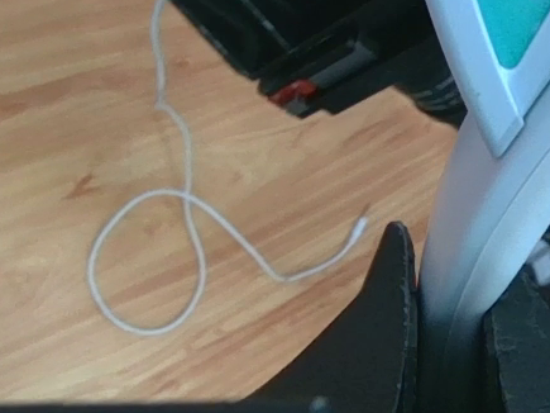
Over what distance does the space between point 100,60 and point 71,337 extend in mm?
179

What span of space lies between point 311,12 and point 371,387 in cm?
21.1

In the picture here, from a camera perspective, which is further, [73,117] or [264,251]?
[264,251]

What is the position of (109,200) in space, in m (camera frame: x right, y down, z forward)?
(-0.105, -0.005, 0.577)

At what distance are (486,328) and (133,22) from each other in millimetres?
529

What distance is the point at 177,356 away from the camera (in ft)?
1.953

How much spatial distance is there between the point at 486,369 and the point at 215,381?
53.9 cm

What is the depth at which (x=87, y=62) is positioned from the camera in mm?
572

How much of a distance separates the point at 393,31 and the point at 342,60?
21mm

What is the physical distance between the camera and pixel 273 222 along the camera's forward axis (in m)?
0.639

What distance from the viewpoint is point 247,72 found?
301 mm

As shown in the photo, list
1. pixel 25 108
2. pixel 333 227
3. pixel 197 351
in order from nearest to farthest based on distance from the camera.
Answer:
pixel 25 108, pixel 197 351, pixel 333 227

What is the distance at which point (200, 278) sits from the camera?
1.991 ft

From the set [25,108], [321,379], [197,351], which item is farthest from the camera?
[197,351]

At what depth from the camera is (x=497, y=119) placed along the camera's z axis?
3.63 inches

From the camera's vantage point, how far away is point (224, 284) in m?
0.616

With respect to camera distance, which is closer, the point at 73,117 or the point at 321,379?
the point at 321,379

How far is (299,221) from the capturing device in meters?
0.650

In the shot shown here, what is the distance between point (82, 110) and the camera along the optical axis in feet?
1.872

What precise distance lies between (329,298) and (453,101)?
0.386 m

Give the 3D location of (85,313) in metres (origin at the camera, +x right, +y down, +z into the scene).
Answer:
(-0.115, 0.066, 0.565)

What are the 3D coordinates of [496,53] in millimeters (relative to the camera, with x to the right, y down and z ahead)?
(25, -17, 90)
